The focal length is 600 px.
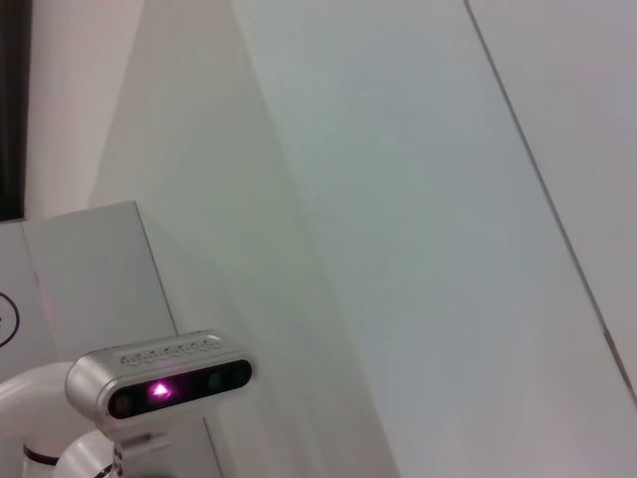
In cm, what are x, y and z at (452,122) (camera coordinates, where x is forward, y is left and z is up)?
(45.7, -9.6, 8.9)

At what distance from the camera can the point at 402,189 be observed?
51.3cm

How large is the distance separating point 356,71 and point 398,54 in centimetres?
5.3

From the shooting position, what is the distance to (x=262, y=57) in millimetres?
646

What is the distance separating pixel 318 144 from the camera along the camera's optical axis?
593 mm

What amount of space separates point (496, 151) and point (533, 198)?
0.04 m

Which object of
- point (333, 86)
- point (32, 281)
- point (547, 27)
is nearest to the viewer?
point (547, 27)

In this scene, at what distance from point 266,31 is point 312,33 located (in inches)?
3.24

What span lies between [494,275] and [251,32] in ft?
1.24

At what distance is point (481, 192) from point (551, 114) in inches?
3.12

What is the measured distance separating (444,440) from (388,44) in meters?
0.34

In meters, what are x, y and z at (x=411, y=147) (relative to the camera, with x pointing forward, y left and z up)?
(0.495, -0.071, 0.076)

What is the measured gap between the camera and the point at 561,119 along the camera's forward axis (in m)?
0.39

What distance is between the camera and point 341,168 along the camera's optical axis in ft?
1.88

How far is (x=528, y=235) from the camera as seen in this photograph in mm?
425

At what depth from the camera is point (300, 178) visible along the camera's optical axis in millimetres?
630

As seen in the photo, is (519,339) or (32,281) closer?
(519,339)

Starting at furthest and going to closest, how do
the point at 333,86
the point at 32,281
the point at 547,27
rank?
the point at 32,281, the point at 333,86, the point at 547,27

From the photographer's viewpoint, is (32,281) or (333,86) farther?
(32,281)

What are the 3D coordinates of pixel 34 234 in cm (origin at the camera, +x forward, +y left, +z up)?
(94.5, 45.2, 0.9)

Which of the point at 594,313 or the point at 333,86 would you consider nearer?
the point at 594,313

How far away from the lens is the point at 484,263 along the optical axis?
46.1cm

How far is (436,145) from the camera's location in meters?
0.47
